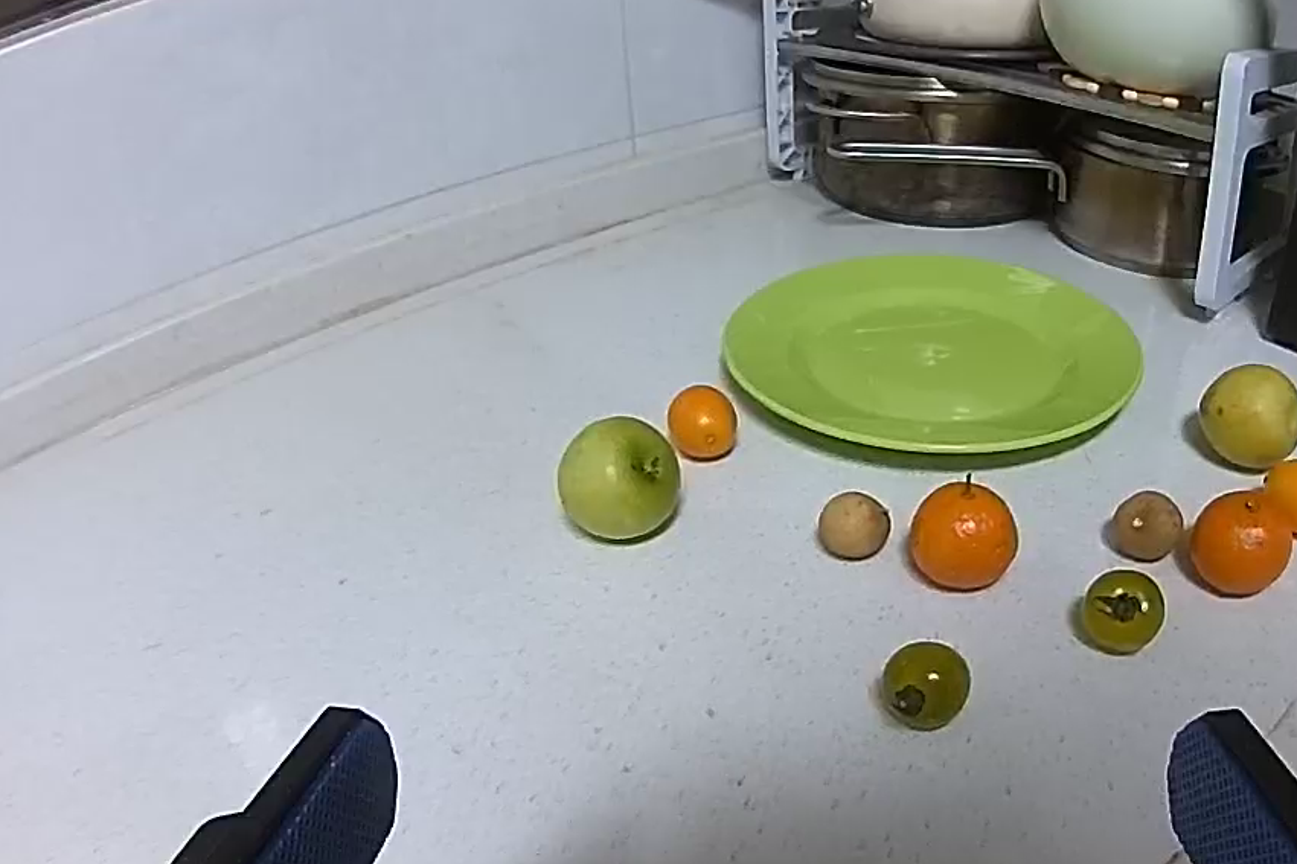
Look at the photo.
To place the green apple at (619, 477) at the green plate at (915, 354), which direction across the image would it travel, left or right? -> right
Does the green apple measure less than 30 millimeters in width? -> no
